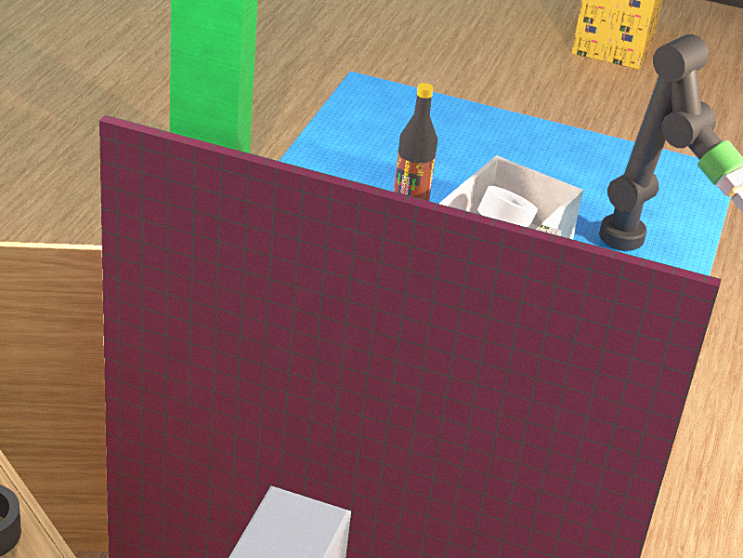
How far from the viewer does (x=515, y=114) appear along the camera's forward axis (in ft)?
11.066

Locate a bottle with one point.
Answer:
(417, 150)

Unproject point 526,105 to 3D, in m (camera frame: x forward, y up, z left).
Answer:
(4.739, 0.567, -0.507)

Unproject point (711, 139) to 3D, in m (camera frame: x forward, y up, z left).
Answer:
(2.735, 0.262, -0.643)

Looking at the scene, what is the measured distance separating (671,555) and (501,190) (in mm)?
926

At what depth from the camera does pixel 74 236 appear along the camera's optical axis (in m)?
3.916

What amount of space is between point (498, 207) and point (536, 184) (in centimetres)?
19.0

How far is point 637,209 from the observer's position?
9.588ft

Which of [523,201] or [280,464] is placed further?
[523,201]

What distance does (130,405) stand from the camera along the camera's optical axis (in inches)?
99.80

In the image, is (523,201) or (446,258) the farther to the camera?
(523,201)

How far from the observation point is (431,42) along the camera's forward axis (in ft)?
16.540

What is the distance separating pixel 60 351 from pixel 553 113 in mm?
2425

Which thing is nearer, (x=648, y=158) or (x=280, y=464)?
(x=280, y=464)

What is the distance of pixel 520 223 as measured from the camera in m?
2.800

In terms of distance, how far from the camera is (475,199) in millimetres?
2951

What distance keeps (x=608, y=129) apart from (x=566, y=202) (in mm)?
1869

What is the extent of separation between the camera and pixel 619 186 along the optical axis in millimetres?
2894
